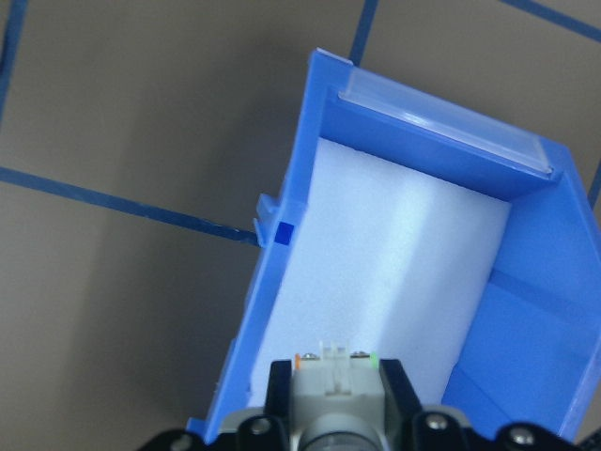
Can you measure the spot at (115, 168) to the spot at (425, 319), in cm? The distance is about 26.9 cm.
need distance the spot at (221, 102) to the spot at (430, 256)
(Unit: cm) Just about 20.2 cm.
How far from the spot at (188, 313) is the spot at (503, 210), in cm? approx 26.6 cm
